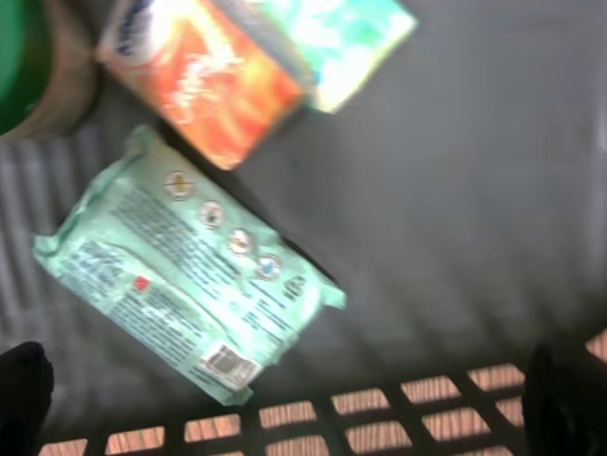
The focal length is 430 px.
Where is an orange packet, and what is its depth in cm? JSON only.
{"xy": [176, 50], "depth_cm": 16.5}
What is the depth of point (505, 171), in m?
0.225
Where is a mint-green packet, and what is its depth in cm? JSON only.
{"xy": [338, 15], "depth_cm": 17.9}
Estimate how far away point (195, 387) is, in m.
0.223
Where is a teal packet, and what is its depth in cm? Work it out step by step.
Position in the image: (168, 256)
Endpoints: (87, 190), (283, 352)
Span in the image = sqrt((283 - 87)**2 + (352 - 190)**2) = 254 px
Physical span ~ 11.8 cm
Distance = focal length * physical span / span in the image = 430 * 11.8 / 254 = 20.0 cm
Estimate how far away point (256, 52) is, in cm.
15.9
